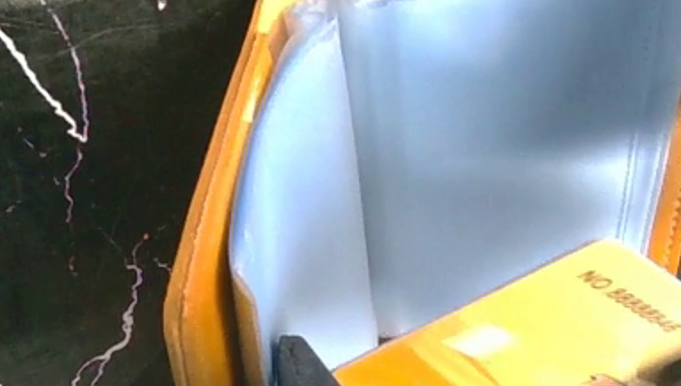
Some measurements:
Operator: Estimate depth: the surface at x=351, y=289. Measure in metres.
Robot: 0.168
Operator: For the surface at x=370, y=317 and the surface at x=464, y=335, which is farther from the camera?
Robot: surface at x=370, y=317
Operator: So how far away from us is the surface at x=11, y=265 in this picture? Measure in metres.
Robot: 0.135
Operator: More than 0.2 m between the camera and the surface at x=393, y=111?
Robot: No.
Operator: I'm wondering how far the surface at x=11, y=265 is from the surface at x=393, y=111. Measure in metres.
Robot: 0.078
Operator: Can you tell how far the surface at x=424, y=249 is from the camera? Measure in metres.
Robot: 0.172
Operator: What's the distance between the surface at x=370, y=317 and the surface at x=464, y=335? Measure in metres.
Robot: 0.058
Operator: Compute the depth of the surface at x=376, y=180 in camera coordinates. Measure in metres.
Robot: 0.161
